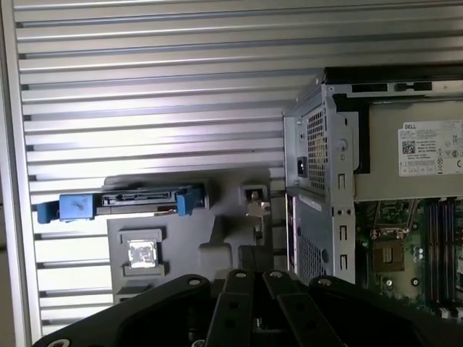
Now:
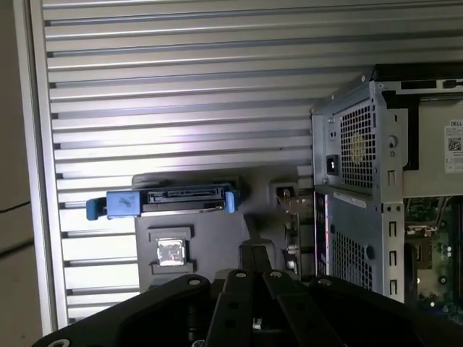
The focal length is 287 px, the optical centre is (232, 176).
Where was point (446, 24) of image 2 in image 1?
[417, 26]
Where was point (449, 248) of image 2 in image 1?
[421, 250]
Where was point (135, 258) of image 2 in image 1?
[108, 260]
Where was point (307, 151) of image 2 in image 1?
[280, 153]
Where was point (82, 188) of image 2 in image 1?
[55, 190]
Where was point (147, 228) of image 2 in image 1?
[119, 229]
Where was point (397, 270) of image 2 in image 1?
[348, 274]
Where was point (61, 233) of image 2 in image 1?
[34, 234]
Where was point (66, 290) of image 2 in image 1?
[40, 292]
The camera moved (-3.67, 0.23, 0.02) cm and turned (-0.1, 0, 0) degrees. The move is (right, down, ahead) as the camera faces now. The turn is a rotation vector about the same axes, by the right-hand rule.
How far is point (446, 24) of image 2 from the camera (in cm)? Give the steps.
Same point in image 1: (417, 26)
Lens distortion: small
Without the rotation = (417, 26) rotated by (0.1, 0, 0) degrees = (417, 25)
Disparity in x = 417 - 446 = -29 px
Pixels from centre = 417 - 232 = 185 px
Depth = (focal length * move right - pixels from centre * move ahead) / disparity = (287 * (-3.67) - 185 * 0.02) / (-29) = (-1053.29 - 3.7) / (-29) = -1056.99 / (-29) = 36.4 cm
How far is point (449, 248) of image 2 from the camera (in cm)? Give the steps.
Same point in image 1: (421, 250)
Lens distortion: small
Without the rotation = (421, 250) rotated by (0.1, 0, 0) degrees = (421, 249)
Disparity in x = 421 - 449 = -28 px
Pixels from centre = 421 - 232 = 189 px
Depth = (focal length * move right - pixels from centre * move ahead) / disparity = (287 * (-3.67) - 189 * 0.02) / (-28) = (-1053.29 - 3.78) / (-28) = -1057.07 / (-28) = 37.8 cm
